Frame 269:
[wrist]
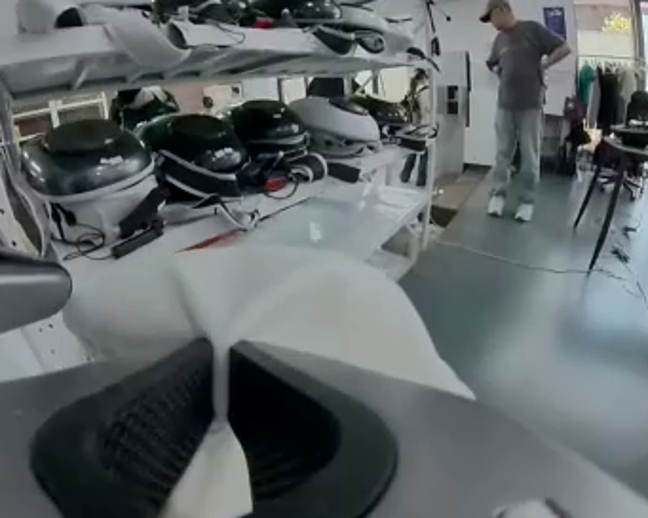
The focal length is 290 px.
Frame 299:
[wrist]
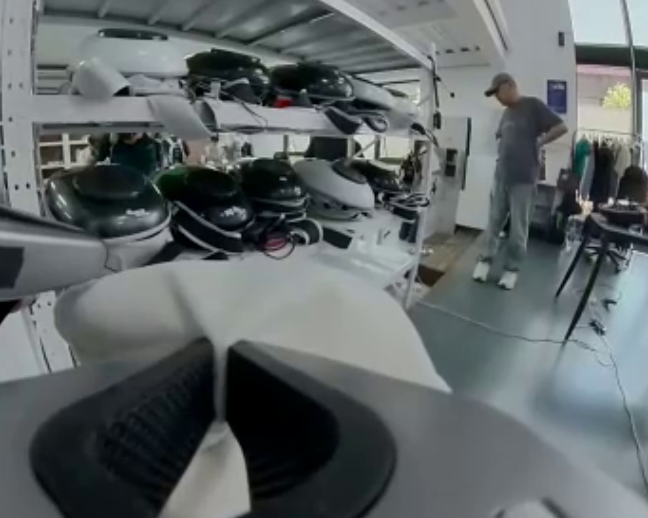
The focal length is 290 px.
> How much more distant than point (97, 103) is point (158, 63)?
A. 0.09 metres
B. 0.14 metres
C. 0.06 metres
A
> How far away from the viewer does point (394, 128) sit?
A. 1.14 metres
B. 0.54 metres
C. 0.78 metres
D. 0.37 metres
A
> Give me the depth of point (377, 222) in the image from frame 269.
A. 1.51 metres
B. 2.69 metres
A
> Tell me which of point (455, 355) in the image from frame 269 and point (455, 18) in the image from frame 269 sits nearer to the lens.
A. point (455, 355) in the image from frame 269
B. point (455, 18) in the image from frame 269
A
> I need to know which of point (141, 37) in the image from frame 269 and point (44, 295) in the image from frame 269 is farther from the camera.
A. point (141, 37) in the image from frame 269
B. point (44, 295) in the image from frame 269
A
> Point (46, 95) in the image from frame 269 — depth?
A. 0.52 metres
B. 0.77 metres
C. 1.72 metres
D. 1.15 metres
A
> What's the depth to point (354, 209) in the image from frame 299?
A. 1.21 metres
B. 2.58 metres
A
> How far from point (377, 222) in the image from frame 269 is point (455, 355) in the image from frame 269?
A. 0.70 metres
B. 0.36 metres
A
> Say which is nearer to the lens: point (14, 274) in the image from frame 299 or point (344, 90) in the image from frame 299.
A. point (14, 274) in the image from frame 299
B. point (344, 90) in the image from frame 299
A
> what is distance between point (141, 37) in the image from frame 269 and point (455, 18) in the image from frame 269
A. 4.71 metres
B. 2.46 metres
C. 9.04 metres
A
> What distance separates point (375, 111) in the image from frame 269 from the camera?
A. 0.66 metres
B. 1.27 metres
B
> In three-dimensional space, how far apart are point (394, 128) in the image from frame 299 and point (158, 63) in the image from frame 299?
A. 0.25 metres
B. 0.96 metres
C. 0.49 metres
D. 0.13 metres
B
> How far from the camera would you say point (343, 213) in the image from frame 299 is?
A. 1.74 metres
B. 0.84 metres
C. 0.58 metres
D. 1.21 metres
D
